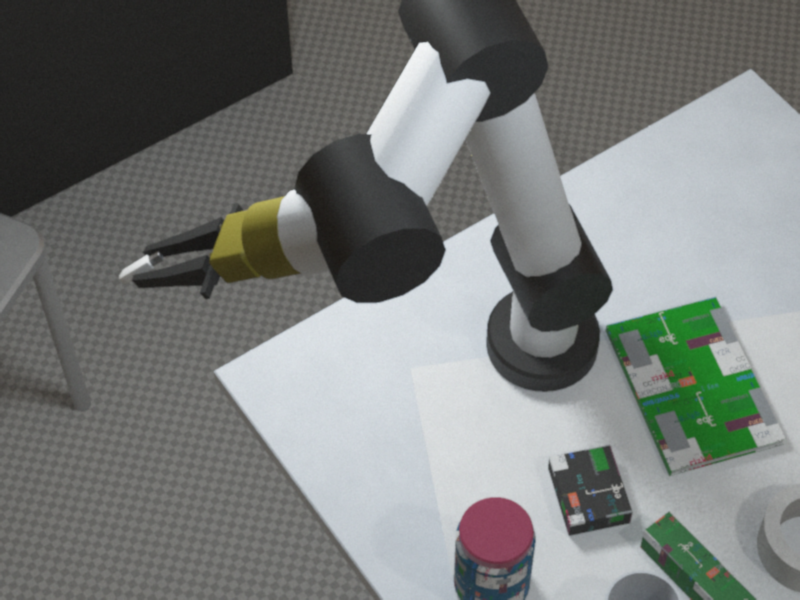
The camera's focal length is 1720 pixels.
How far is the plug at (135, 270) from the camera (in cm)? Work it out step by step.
Physical span ≈ 4.6 cm
Opposite edges: (120, 280), (161, 255)
Apparent span = √((161 - 120)² + (280 - 255)²) = 48 px
Depth = focal length × physical span / apparent span = 1720 × 4.6 / 48 = 164.8 cm
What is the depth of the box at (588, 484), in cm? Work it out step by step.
Physical span ≈ 9.1 cm
Opposite edges: (578, 451), (601, 528)
Apparent span = √((601 - 578)² + (528 - 451)²) = 80 px
Depth = focal length × physical span / apparent span = 1720 × 9.1 / 80 = 195.7 cm
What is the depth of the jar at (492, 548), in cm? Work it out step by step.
Physical span ≈ 8.0 cm
Opposite edges: (455, 548), (534, 548)
Apparent span = 534 - 455 = 79 px
Depth = focal length × physical span / apparent span = 1720 × 8.0 / 79 = 174.2 cm
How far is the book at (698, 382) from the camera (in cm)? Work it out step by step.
Physical span ≈ 14.2 cm
Opposite edges: (640, 408), (747, 361)
Apparent span = √((747 - 640)² + (408 - 361)²) = 117 px
Depth = focal length × physical span / apparent span = 1720 × 14.2 / 117 = 208.8 cm
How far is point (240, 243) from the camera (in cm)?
153.5
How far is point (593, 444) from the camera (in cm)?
194.7
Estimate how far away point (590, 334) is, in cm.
198.8
